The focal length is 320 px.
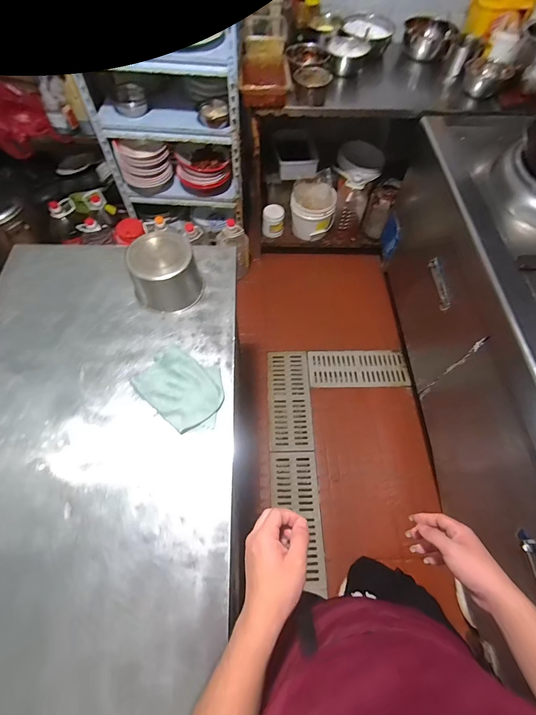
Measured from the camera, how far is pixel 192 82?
4.454ft

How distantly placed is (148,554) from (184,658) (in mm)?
157

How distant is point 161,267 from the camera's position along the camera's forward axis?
0.734 meters

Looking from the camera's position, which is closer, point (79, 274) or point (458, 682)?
point (458, 682)

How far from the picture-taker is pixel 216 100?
4.419 feet

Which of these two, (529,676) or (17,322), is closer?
(529,676)

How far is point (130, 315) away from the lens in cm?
78.3

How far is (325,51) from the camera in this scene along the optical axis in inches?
52.01

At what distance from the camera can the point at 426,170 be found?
1.255m

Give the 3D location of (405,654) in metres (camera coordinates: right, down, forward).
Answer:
(0.128, 0.278, 0.299)

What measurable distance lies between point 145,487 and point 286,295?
5.520 ft

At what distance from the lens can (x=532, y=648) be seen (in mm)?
375

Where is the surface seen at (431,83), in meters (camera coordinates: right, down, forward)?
(0.792, -1.327, 1.546)

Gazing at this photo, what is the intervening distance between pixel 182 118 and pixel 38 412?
133.9 cm

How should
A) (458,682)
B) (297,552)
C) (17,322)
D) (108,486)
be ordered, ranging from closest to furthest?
(458,682), (297,552), (108,486), (17,322)

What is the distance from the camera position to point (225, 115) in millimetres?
1332

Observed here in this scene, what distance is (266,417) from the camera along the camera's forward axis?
154.3 centimetres

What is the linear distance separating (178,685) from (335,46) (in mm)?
2097

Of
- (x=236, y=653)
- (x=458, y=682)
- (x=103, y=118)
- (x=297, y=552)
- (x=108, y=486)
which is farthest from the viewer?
(x=103, y=118)

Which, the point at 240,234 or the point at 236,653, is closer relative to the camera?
the point at 236,653

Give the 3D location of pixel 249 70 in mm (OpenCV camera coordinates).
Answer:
(-80, -1232, 1372)

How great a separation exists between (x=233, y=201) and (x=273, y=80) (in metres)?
0.516

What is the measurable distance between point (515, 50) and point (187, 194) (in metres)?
1.497
